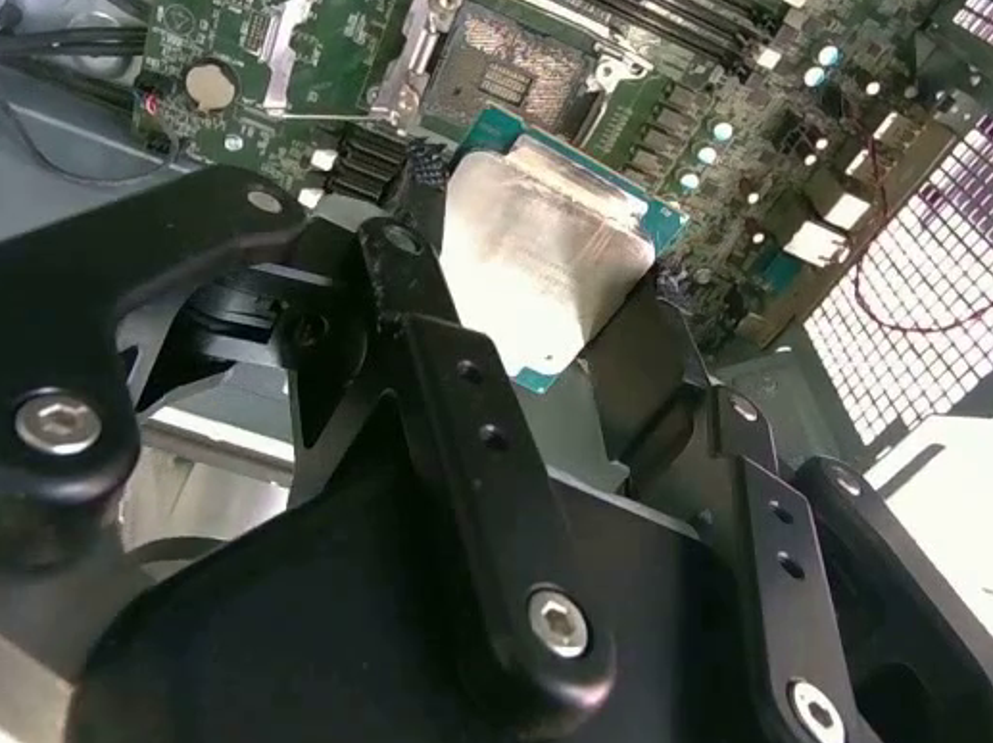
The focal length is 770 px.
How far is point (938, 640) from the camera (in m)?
0.089
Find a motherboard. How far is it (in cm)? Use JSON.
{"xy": [698, 10], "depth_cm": 29.9}
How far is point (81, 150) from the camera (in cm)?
32.1
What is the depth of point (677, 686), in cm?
6.9
